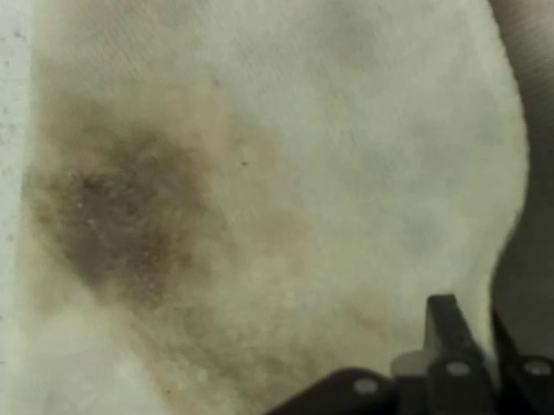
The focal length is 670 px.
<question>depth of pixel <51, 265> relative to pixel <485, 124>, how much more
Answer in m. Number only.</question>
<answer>0.063</answer>
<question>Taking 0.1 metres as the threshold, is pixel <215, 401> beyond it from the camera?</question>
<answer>yep</answer>
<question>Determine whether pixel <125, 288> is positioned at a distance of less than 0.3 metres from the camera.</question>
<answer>yep</answer>
